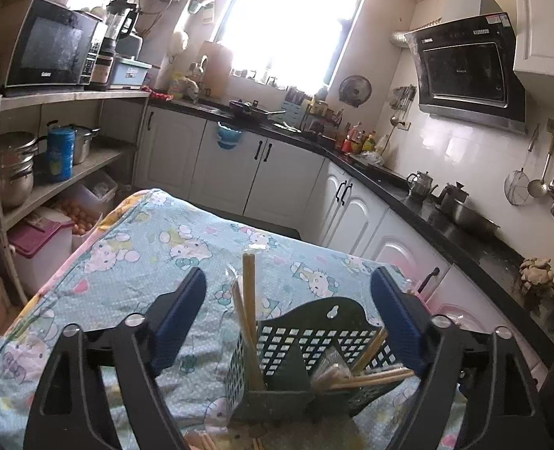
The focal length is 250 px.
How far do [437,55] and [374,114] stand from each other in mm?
1000

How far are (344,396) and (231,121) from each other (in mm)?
1506

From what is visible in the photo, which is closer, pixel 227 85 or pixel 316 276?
pixel 316 276

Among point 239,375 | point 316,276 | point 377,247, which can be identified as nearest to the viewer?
point 239,375

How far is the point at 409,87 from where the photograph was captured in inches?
62.62

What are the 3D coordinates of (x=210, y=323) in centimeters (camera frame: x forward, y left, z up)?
(33.3, 9.8, -14.5)

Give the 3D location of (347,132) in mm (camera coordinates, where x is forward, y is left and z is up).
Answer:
(1923, -597, 781)

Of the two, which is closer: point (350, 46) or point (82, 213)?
point (82, 213)

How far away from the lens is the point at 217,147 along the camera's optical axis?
1493 mm

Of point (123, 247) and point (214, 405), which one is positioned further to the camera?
point (123, 247)

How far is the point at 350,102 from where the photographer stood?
75.45 inches

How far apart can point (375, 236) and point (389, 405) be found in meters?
0.74

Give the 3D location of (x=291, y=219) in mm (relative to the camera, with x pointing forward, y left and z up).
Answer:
(1801, -105, 44)

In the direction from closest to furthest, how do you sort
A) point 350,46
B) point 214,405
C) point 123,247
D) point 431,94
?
1. point 214,405
2. point 123,247
3. point 431,94
4. point 350,46

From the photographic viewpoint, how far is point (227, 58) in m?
1.64

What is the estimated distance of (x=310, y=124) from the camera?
191.3 centimetres

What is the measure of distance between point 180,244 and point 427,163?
4.995 ft

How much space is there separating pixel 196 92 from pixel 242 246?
5.182 ft

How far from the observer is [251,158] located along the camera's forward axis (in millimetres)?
1549

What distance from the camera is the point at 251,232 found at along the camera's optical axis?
611 millimetres

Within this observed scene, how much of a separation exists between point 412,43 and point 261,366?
72.72 inches

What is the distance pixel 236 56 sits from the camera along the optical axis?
1.75 metres

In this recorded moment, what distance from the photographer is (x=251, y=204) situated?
5.622 feet
